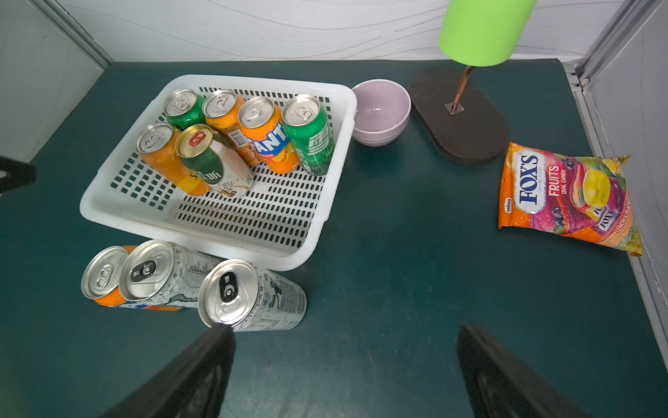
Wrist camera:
farther from camera: the spot at (153, 396) or the spot at (391, 293)?
[A] the spot at (391, 293)
[B] the spot at (153, 396)
Answer: A
Tell me how far into the scene the spot at (325, 402) sits, measured from the camera.
[A] 54.9 centimeters
[B] 107.4 centimeters
[C] 28.1 centimeters
[D] 210.0 centimeters
Answer: C
Q: distance between the spot at (416, 364) and the spot at (272, 388)?
[A] 8.8 centimeters
[B] 18.1 centimeters
[C] 4.3 centimeters
Answer: B
Give me the depth of the spot at (79, 77).
[A] 30.3 centimeters
[B] 14.6 centimeters
[C] 129.2 centimeters
[D] 62.5 centimeters
Answer: D
For this image, is the spot at (416, 364) less than 12 centimeters away from the camera?
[A] No
[B] Yes
Answer: A
I'm wondering how far the spot at (153, 396) is from the spot at (391, 293).
[A] 9.6 centimeters
[B] 29.9 centimeters
[C] 52.8 centimeters
[D] 17.0 centimeters
Answer: B
Where along the depth axis is the spot at (539, 354), counting from the camera?
[A] 27.5 centimeters
[B] 41.9 centimeters
Answer: A
